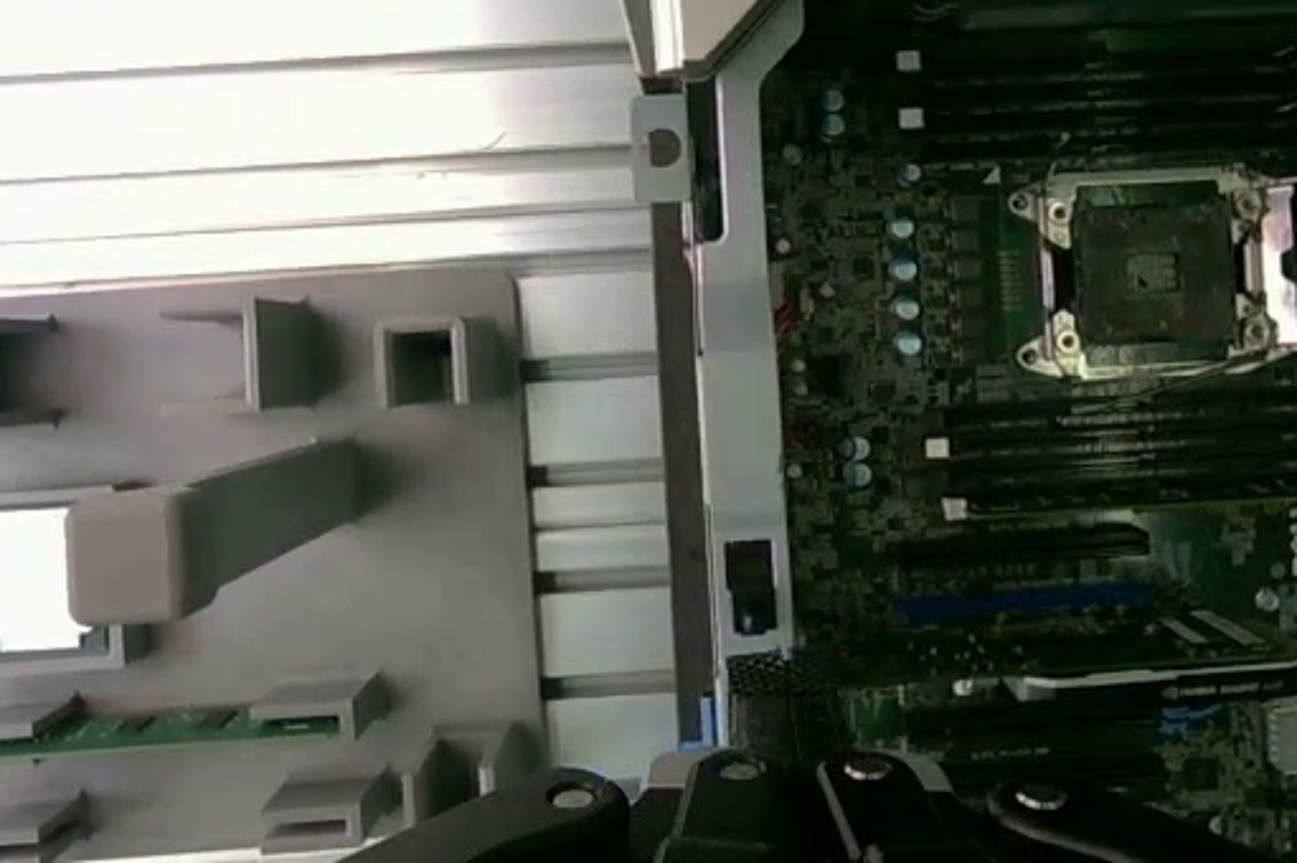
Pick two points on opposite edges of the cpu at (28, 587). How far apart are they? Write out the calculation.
Physical size ≈ 5.1 cm
Endpoints: (21, 509), (34, 651)
Apparent size = √((34 - 21)² + (651 - 509)²) = 143 px
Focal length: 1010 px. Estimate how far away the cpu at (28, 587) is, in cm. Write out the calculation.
Distance = focal length · physical size / apparent size = 1010 · 5.1 / 143 = 36.0 cm
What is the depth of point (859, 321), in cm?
36.2
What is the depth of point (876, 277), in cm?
36.2
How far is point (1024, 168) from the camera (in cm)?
36.4
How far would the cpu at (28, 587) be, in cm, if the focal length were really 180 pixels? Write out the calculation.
Distance = focal length · physical size / apparent size = 180 · 5.1 / 143 = 6.4 cm
